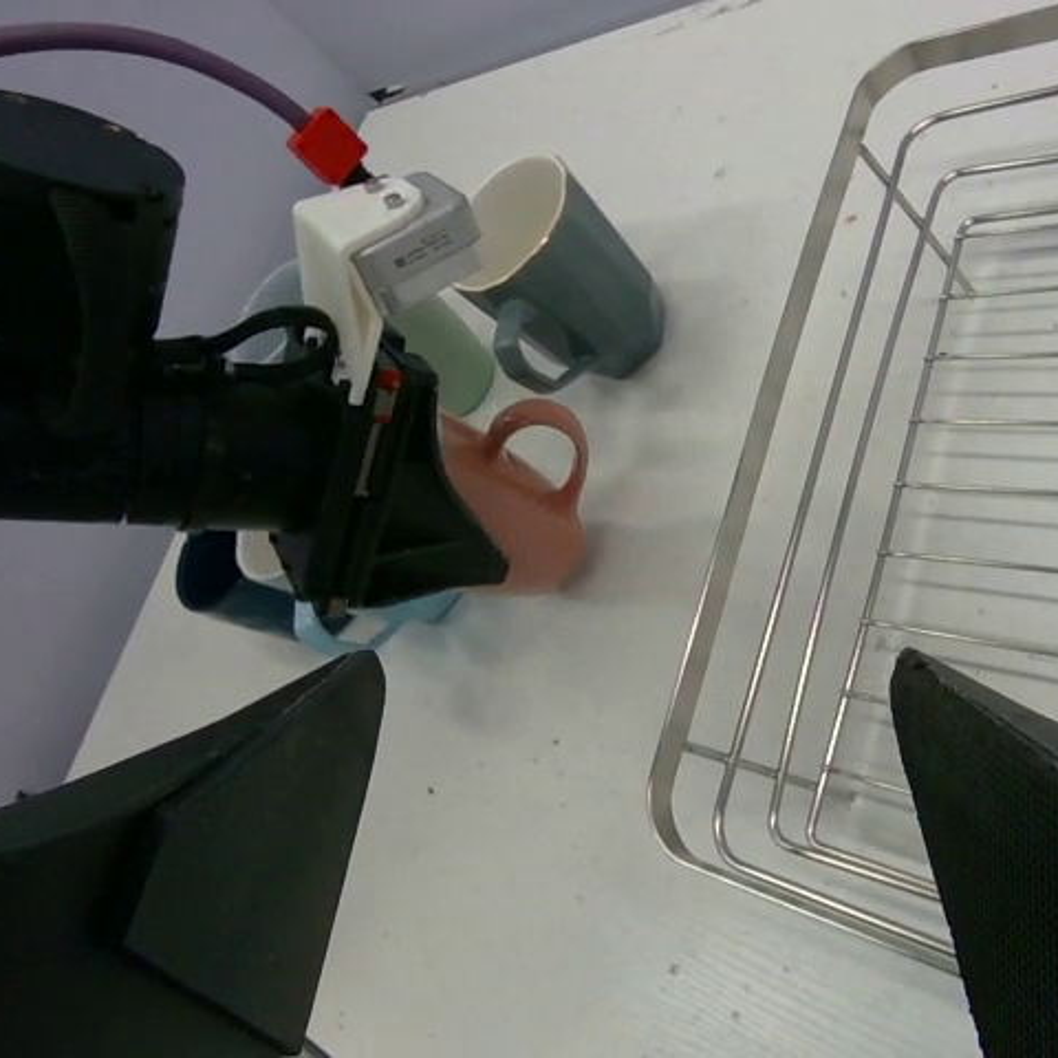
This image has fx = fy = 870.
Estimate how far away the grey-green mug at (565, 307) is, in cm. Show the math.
Actual span ≈ 12.5 cm
Edge pixels: (477, 191), (620, 378)
Span in the image = √((620 − 477)² + (378 − 191)²) = 235 px
Depth = focal length × actual span ÷ span in the image = 870 × 12.5 ÷ 235 = 46.3 cm
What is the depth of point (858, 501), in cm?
39.3
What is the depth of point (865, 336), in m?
0.42
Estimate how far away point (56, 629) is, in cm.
72.6
